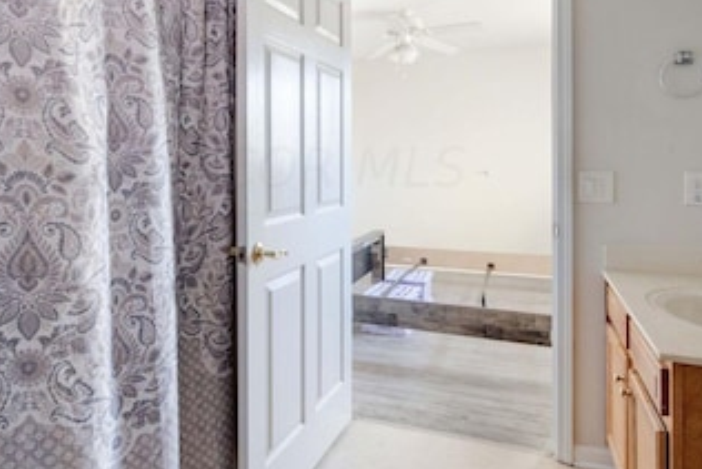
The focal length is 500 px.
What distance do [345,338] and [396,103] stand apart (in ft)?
11.5

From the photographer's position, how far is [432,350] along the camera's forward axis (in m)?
3.33

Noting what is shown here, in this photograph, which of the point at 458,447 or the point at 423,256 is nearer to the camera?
the point at 458,447

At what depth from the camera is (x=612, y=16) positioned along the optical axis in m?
1.88

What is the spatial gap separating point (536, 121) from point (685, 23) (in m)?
3.13

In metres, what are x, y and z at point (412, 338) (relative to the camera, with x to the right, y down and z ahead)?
(0.39, 0.65, 3.52)

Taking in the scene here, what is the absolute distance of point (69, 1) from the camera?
978mm

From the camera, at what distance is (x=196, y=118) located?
1447mm

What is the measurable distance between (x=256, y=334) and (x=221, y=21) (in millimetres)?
970

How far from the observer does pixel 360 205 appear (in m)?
5.63

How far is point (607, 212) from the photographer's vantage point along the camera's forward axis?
2.01 metres

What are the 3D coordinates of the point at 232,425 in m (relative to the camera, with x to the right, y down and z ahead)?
(-0.39, 0.58, 1.68)

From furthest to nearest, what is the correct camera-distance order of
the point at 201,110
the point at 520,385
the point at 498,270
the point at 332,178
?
the point at 498,270
the point at 520,385
the point at 332,178
the point at 201,110

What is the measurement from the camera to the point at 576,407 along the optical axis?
217cm

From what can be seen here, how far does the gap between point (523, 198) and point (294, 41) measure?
389 centimetres

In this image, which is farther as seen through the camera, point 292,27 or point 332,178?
point 332,178

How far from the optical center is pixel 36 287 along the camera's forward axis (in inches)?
39.9

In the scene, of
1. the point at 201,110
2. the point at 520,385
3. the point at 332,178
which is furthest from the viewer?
the point at 520,385

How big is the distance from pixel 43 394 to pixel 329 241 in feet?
3.88

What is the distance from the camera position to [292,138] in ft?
5.56

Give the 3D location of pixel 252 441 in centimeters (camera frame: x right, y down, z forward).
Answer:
(-31, 59, 158)

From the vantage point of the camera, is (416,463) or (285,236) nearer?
(285,236)

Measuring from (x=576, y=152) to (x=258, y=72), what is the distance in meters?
1.30
